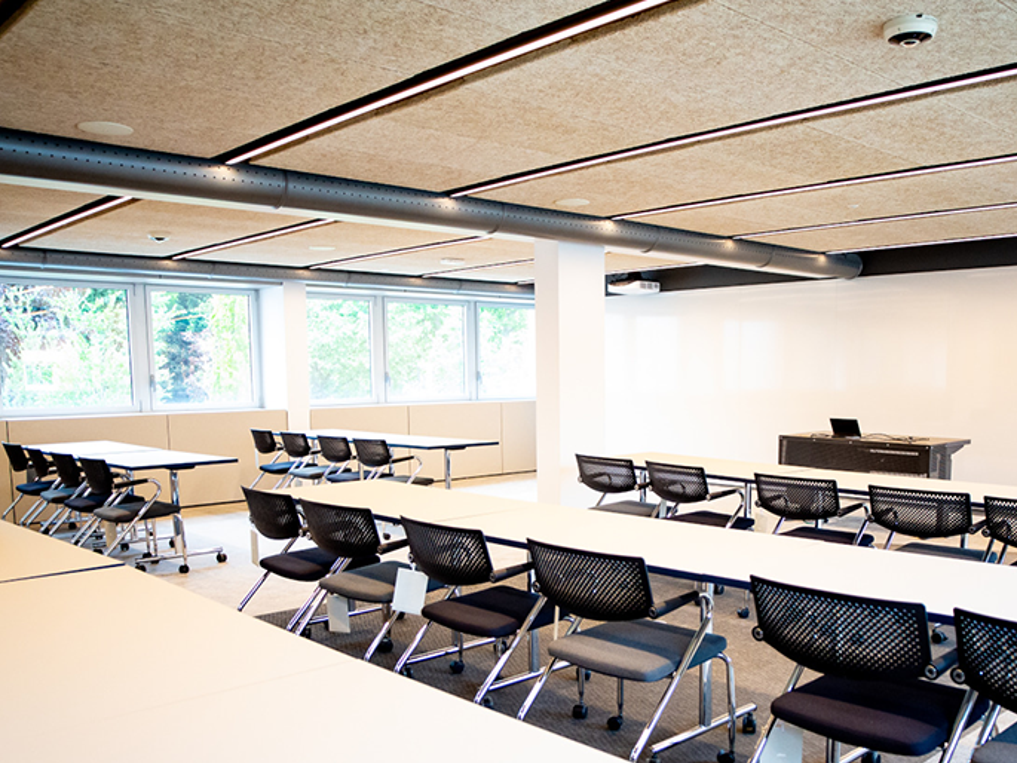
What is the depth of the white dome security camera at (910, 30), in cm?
301.8
